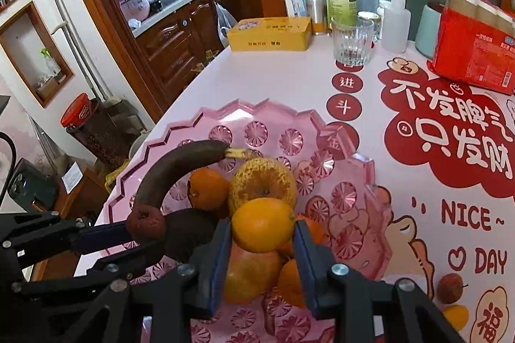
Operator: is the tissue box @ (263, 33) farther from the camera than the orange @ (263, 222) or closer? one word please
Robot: farther
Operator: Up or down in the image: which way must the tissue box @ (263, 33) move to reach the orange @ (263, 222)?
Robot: down
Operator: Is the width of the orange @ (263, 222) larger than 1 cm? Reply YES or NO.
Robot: YES
